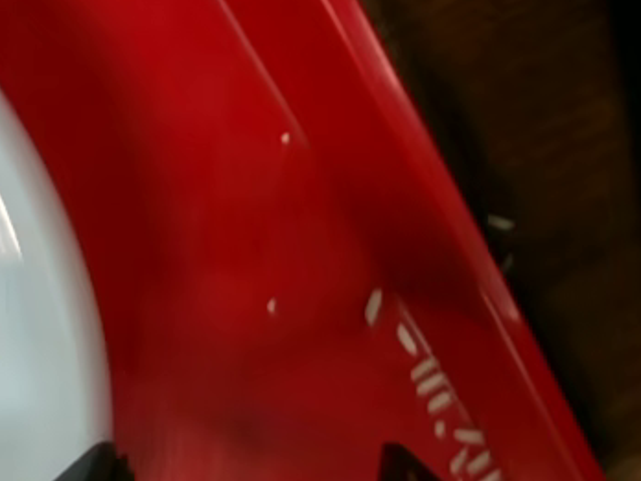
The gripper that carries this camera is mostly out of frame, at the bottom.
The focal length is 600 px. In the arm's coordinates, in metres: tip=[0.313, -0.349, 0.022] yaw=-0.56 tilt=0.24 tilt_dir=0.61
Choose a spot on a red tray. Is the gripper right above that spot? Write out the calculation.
Red tray: at (312, 321)
Going straight down, the gripper lands at: (235, 395)
Offset right in the image ≈ 0.015 m
Offset up in the image ≈ 0.017 m
Image right, in the arm's axes = (cos(yaw), sin(yaw)) = (cos(-0.56), sin(-0.56)) = (0.847, -0.531)
Image up, in the arm's axes = (-sin(yaw), cos(yaw)) = (0.531, 0.847)
Move = offset right × image right + offset up × image up = 0.015 × (0.847, -0.531) + 0.017 × (0.531, 0.847) = (0.022, 0.006) m
New position = tip + move = (0.313, -0.349) + (0.022, 0.006) = (0.335, -0.343) m
Length of the move = √(0.022² + 0.006²) = 0.023 m
Lined up (within 0.02 m)? 0.023 ≥ 0.02, so no
